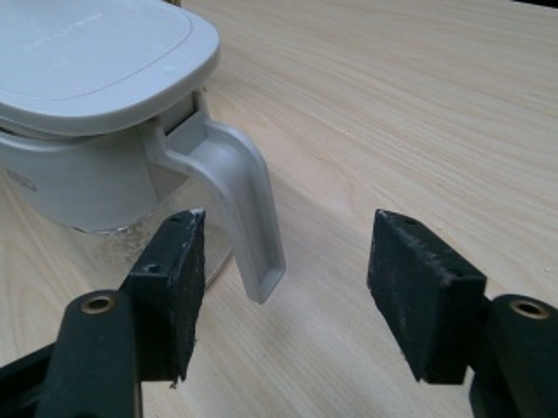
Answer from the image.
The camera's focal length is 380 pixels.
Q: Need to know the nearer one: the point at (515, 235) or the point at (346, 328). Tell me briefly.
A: The point at (346, 328).
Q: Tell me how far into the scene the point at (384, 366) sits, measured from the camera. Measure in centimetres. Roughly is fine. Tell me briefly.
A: Depth: 16 cm.
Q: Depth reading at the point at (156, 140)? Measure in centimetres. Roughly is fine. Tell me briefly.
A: 11 cm.
